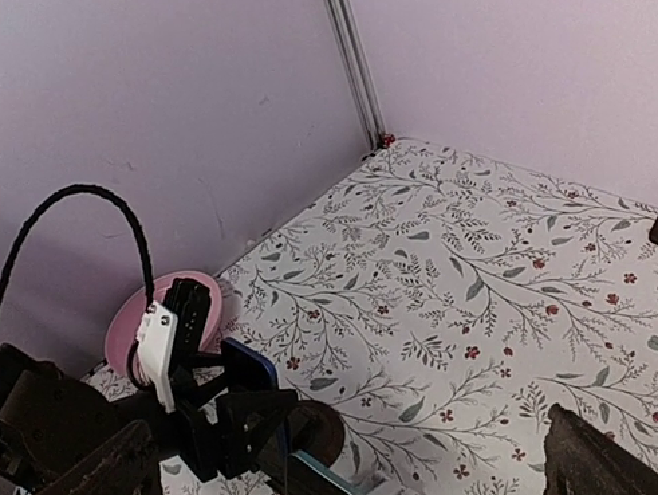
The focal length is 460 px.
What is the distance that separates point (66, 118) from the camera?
54.4cm

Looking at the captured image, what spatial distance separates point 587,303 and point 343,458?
1.024ft

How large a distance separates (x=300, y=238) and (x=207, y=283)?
0.532 ft

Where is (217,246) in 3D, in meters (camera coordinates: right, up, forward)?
(-0.192, 0.001, 0.777)

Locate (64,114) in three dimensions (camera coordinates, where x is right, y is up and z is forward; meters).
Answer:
(-0.366, 0.176, 0.539)

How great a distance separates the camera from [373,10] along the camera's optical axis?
2.273 ft

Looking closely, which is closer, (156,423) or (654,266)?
(156,423)

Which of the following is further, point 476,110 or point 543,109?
point 476,110

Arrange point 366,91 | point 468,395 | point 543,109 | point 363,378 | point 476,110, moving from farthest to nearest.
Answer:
point 366,91, point 476,110, point 543,109, point 363,378, point 468,395

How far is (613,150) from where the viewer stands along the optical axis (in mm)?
524

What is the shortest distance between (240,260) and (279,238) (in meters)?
0.07

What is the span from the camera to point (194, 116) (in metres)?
0.67

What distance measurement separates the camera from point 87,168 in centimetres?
58.9

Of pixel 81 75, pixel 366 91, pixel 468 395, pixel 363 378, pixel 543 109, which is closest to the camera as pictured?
pixel 468 395

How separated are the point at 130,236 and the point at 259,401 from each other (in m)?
0.44

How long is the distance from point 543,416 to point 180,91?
0.64 m

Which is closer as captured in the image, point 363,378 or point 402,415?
point 402,415

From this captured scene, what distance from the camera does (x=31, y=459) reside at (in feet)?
0.63

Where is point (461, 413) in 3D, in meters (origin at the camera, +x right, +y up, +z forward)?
(0.129, -0.166, 0.420)

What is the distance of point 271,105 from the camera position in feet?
2.44

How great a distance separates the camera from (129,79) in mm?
580

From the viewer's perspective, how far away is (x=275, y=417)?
13.75 inches

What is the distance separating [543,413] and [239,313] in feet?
1.35
